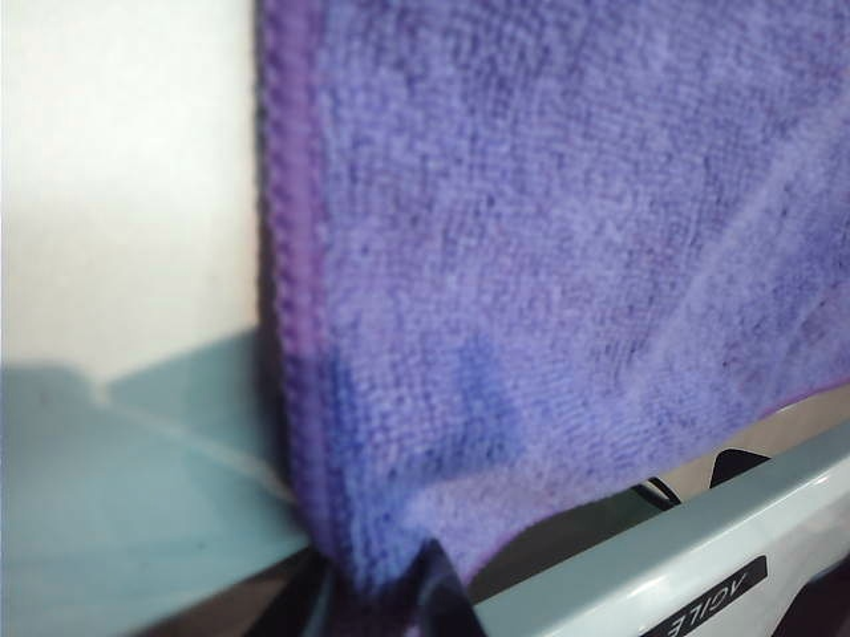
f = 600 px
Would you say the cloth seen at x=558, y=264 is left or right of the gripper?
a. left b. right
b
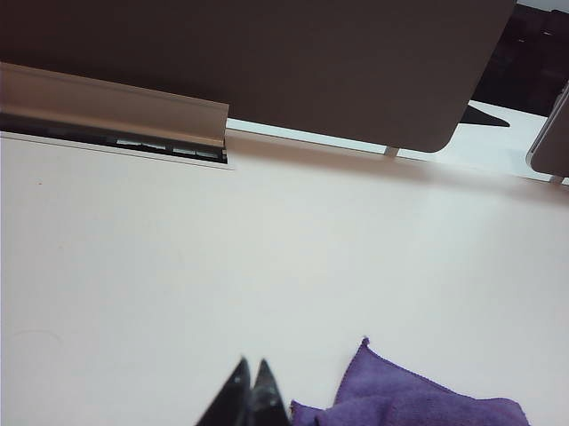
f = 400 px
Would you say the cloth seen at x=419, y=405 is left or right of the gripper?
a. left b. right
b
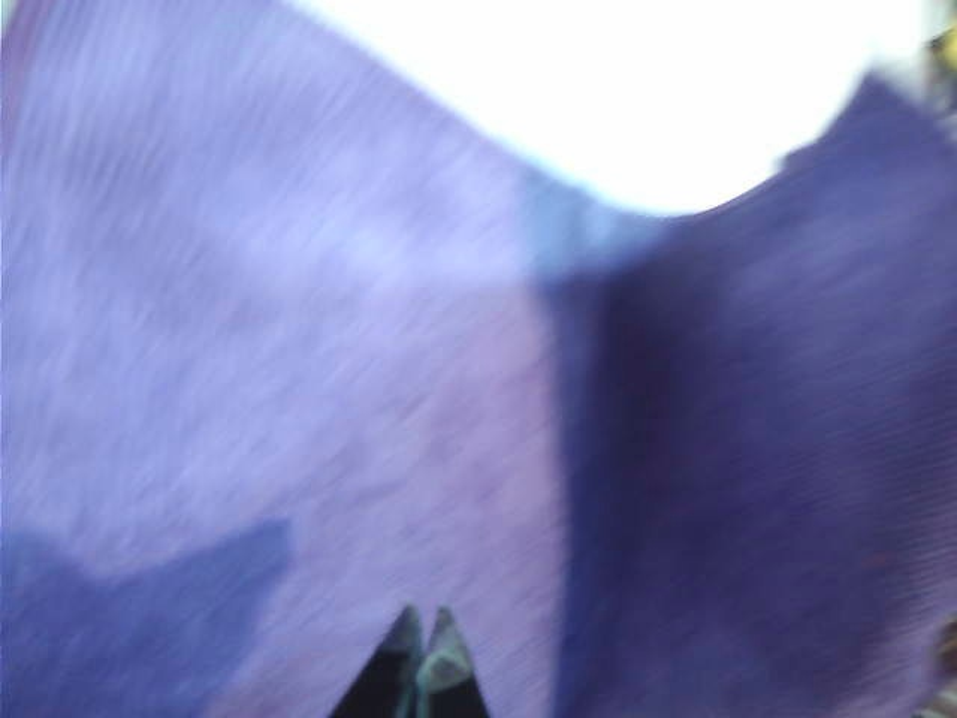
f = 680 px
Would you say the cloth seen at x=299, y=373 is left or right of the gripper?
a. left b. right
a
